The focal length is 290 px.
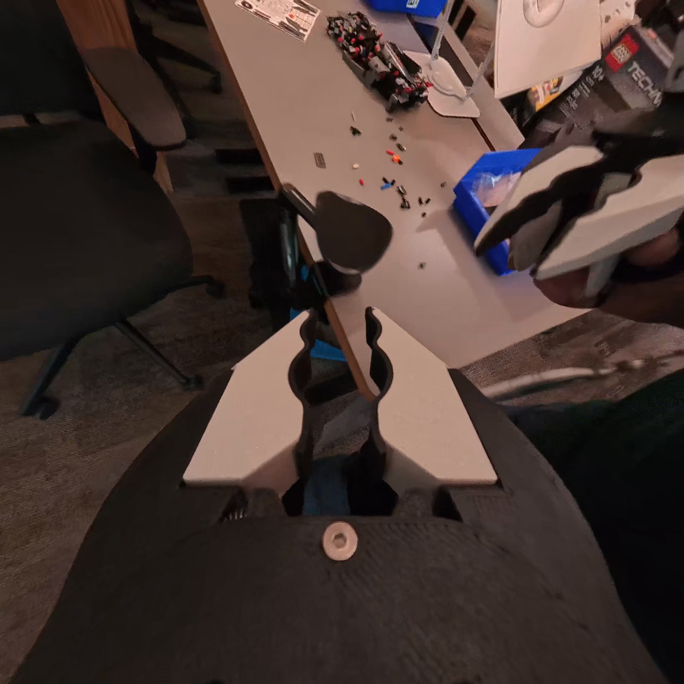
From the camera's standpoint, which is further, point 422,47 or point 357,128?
point 422,47

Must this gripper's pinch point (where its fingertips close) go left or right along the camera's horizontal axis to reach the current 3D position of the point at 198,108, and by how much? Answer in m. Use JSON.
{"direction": "left", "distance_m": 0.718}

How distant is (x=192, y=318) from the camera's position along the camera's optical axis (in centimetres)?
108.1

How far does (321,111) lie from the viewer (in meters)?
0.568

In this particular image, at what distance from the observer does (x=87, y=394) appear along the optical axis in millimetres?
898

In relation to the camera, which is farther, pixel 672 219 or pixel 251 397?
pixel 672 219

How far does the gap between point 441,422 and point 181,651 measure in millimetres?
64

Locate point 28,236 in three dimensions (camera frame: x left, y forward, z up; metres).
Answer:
(0.557, 0.510, 0.188)

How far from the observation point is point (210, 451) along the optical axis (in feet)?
0.224

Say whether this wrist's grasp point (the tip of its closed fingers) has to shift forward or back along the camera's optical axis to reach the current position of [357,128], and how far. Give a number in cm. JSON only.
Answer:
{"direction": "forward", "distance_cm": 43.5}

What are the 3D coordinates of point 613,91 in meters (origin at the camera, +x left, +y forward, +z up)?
(-0.526, 0.555, 0.484)

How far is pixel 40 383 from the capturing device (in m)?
0.772

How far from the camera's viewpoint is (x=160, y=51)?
1.358 m

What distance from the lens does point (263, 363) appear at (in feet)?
0.317

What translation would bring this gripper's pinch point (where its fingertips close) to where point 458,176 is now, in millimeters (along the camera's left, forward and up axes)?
(-260, 490, 356)

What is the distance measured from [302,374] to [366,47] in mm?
860

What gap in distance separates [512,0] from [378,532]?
0.888 m

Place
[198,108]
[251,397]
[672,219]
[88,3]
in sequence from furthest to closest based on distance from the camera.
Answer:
[198,108], [88,3], [672,219], [251,397]

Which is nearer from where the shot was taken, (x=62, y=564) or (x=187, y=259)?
(x=187, y=259)

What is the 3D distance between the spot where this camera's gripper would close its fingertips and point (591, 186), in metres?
0.164

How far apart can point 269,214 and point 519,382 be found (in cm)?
138.1

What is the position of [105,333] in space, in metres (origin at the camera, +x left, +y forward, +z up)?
(0.800, 0.969, 0.029)

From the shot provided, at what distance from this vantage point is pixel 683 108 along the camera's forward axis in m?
0.166

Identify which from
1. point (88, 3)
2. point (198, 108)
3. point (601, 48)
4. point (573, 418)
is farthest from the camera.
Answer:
point (198, 108)

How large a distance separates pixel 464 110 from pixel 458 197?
362 millimetres

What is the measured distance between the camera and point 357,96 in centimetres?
62.3

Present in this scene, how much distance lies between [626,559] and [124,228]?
80.9 centimetres
